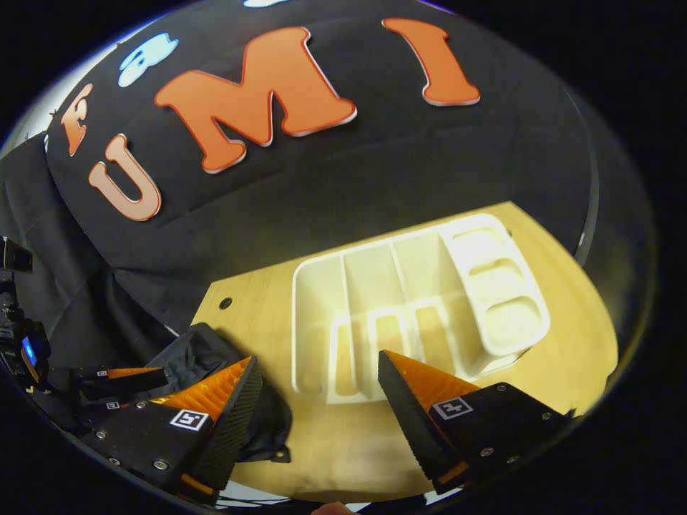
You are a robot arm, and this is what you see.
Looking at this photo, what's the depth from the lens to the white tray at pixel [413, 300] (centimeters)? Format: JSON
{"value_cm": 43.1}
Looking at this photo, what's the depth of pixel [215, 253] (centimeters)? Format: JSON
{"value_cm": 64.2}
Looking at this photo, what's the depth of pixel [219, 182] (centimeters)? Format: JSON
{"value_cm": 44.9}
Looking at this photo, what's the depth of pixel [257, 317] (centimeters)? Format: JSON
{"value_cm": 57.2}
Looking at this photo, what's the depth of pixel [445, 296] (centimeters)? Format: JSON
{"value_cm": 42.3}
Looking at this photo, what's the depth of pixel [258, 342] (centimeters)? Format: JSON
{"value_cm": 50.2}
